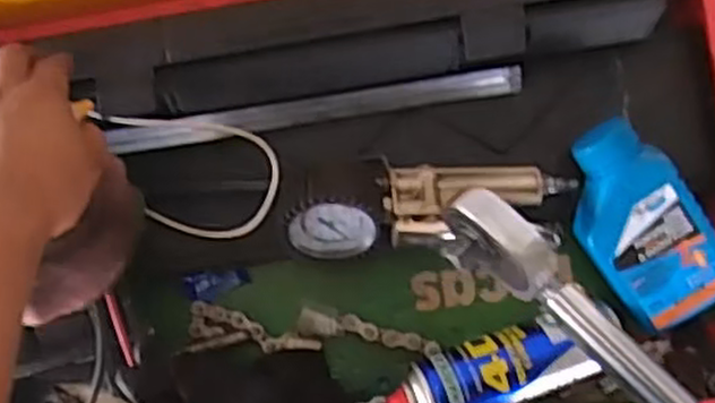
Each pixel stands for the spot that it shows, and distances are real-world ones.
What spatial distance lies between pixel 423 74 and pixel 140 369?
281 millimetres

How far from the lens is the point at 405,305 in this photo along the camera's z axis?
629 millimetres

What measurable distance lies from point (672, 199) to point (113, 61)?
1.254ft

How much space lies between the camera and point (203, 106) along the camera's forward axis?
58.9 cm

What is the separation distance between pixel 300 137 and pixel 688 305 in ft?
0.95

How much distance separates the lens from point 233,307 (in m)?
0.64

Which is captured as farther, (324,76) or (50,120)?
(324,76)

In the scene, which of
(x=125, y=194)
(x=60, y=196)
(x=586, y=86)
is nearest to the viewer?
(x=60, y=196)

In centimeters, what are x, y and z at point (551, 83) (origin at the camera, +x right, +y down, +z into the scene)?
(13.7, -8.3, 60.8)

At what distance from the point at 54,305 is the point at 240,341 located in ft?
0.47

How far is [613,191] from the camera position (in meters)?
0.56

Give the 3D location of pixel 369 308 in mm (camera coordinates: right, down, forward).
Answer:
(9, 80, 631)

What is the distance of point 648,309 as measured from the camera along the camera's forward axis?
0.58 metres

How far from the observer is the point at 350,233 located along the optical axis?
56.9 cm

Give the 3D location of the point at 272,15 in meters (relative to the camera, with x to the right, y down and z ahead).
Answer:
(-0.058, -0.127, 0.572)

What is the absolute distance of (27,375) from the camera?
573mm

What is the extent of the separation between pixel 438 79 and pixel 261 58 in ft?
0.41

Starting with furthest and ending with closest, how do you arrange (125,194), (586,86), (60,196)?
1. (586,86)
2. (125,194)
3. (60,196)

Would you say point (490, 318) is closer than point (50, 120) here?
No

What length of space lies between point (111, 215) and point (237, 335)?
0.448 ft

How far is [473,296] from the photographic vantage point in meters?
0.62

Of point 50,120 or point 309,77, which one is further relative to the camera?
point 309,77

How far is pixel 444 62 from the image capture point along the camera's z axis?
1.920ft
